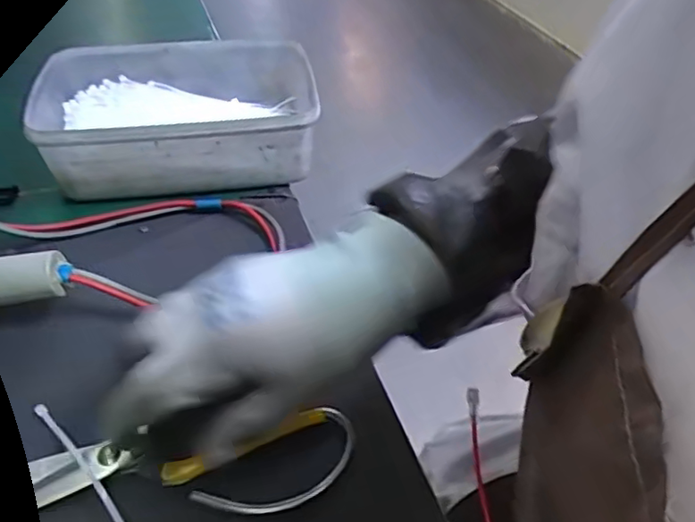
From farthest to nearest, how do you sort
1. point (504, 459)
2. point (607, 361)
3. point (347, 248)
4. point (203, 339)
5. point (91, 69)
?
point (91, 69) → point (504, 459) → point (347, 248) → point (203, 339) → point (607, 361)

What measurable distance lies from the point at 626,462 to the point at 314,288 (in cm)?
14.9

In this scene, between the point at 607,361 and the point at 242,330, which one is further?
the point at 242,330

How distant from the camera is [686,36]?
18.2 centimetres

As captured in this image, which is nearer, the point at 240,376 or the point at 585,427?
the point at 585,427

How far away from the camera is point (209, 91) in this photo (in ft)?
1.95

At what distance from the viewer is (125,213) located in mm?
468

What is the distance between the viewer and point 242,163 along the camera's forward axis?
48.2cm

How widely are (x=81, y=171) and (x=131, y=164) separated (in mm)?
38

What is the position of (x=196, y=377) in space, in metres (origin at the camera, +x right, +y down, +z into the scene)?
(-0.064, 0.050, 0.256)

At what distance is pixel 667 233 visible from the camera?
6.75 inches

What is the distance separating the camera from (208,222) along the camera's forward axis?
0.47 m

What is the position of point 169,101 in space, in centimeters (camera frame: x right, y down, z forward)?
(-16.7, -14.9, 56.5)

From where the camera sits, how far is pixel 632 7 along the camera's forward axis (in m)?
0.21

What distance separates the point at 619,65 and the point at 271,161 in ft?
1.05

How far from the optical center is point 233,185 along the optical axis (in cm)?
49.8

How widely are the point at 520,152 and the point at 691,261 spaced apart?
16.5 cm

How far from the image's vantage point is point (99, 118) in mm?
544

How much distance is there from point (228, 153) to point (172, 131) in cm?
4.5

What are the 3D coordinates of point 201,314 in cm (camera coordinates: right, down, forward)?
(-6.3, 2.3, 26.2)

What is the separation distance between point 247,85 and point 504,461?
405 millimetres

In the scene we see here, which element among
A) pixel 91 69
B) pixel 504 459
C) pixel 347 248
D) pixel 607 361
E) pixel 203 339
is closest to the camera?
pixel 607 361

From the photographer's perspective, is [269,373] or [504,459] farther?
[504,459]
